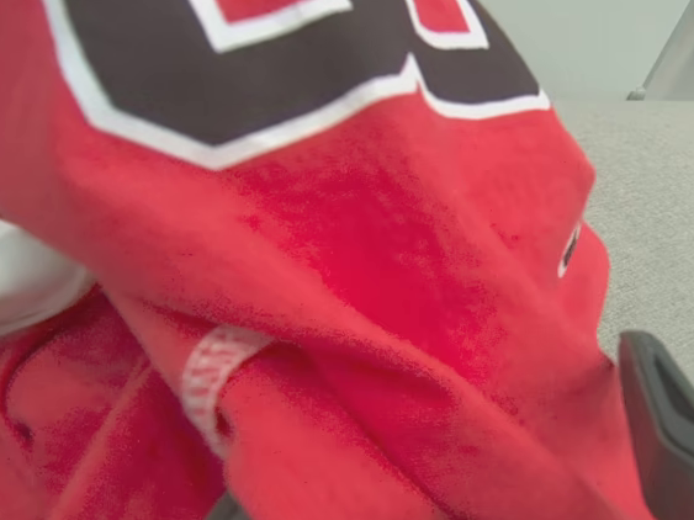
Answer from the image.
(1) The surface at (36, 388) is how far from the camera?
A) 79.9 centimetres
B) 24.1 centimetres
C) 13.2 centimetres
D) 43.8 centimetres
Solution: C
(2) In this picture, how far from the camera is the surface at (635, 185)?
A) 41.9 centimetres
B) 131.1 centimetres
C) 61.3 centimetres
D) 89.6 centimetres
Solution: A
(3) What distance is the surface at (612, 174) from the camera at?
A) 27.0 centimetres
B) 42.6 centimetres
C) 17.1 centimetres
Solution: B
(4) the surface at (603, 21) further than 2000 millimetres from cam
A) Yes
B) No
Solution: B
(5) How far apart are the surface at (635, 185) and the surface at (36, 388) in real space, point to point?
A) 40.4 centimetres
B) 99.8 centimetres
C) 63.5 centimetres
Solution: A
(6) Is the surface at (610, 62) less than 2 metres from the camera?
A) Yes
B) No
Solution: A
